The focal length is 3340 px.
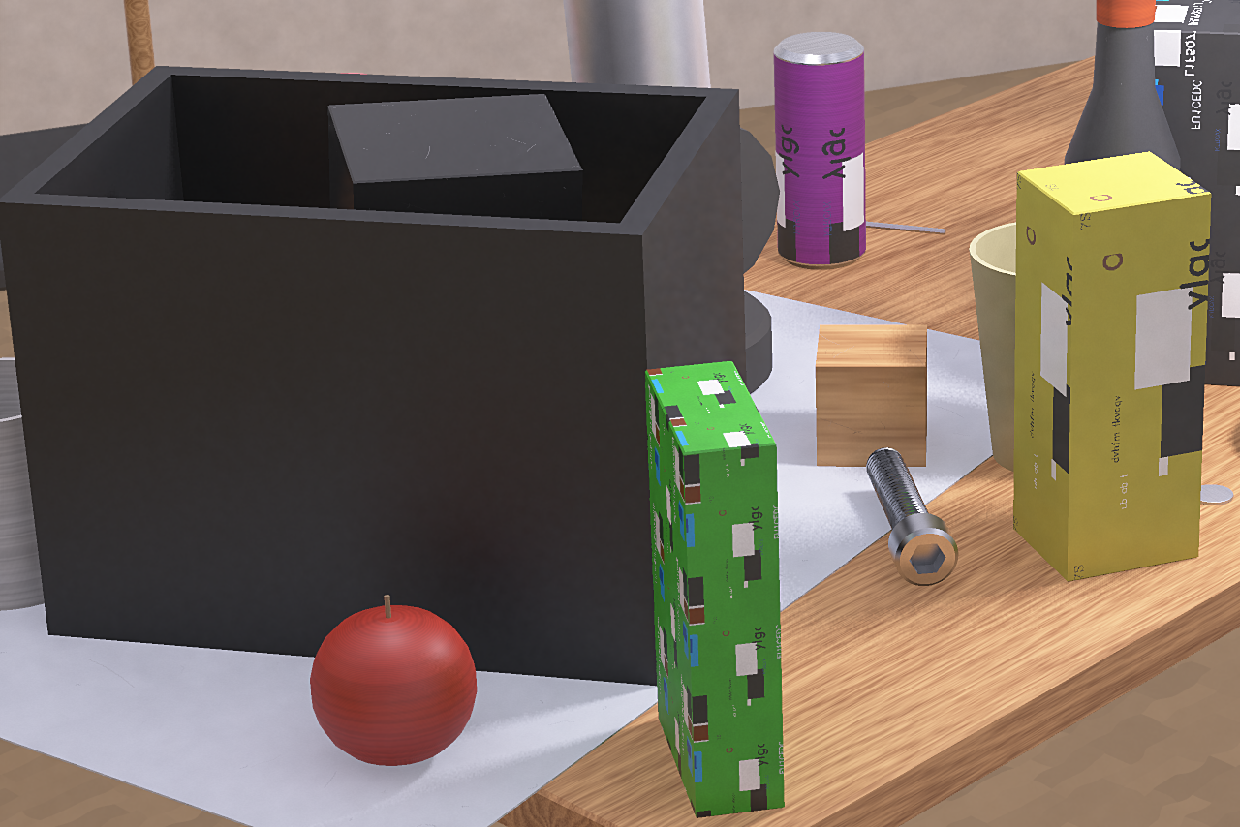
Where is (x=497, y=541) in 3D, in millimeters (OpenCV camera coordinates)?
(-56, 58, 1514)

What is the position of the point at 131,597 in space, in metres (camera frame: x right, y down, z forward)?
(-0.230, 0.087, 1.574)

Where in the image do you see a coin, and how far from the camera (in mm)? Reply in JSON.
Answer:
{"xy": [1215, 495], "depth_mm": 1683}

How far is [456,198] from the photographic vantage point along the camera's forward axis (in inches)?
59.54

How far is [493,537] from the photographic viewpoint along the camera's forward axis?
1514 mm

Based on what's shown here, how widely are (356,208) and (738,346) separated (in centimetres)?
23.7

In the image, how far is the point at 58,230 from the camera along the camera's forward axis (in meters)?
1.504

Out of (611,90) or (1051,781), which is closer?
(611,90)

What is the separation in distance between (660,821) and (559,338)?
216 mm

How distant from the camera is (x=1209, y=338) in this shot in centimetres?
180.3

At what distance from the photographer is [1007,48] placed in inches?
208.74

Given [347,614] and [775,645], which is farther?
[347,614]

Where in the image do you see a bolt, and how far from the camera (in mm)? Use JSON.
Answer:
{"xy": [911, 522], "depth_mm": 1602}

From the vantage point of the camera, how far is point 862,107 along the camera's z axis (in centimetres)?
196.6

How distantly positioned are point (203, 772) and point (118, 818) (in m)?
1.856

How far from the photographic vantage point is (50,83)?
4.830m

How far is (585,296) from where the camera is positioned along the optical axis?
1.454 meters

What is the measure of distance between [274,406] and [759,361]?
15.15 inches
